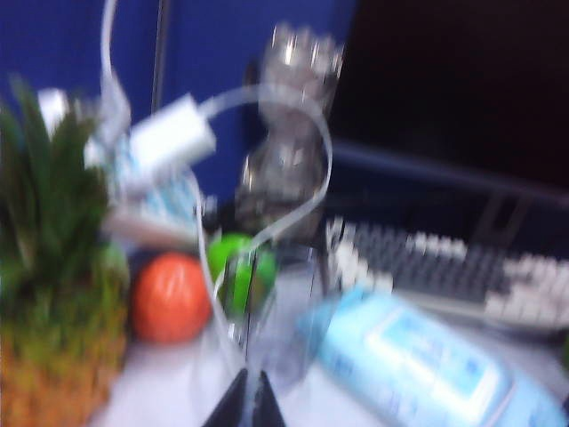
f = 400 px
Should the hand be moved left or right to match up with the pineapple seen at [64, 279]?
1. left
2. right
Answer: 1
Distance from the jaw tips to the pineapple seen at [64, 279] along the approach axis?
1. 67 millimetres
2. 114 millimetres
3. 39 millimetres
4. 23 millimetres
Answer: 2
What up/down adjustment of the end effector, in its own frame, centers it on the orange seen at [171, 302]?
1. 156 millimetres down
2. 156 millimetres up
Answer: 1
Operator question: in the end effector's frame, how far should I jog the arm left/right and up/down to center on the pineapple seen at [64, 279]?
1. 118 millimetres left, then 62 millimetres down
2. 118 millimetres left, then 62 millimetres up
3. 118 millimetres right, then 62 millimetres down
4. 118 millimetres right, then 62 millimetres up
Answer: 1
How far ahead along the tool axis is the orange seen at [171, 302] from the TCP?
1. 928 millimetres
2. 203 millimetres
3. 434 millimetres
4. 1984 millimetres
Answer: 2
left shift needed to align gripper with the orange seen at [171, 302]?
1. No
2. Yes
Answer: 2
